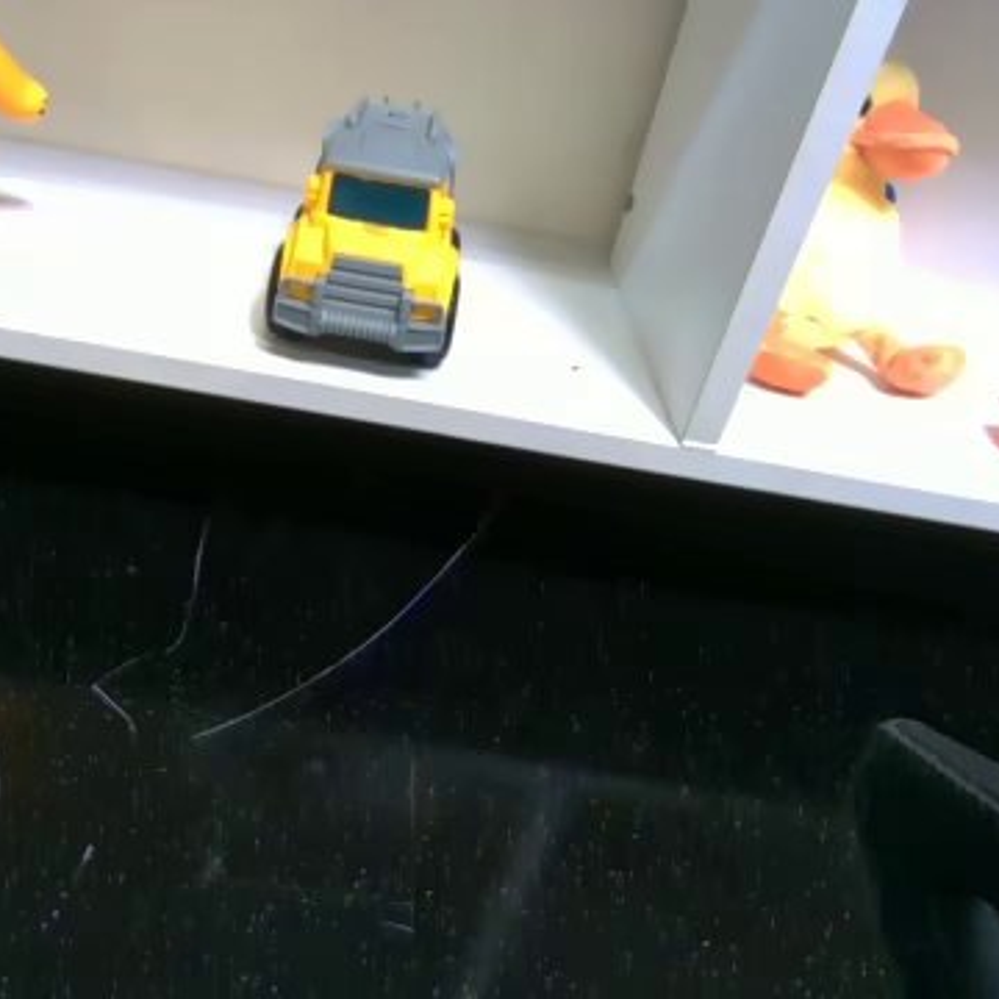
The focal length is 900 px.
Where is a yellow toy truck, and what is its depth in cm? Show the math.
Location: (367, 273)
Edges: (299, 213), (460, 243)
Apparent span = sqrt((460 - 299)^2 + (243 - 213)^2) = 164 px
Actual span ≈ 5.3 cm
Depth = focal length * actual span / apparent span = 900 * 5.3 / 164 = 29.1 cm
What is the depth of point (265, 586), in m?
0.351
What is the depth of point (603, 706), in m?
0.325
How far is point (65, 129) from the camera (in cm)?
44.1
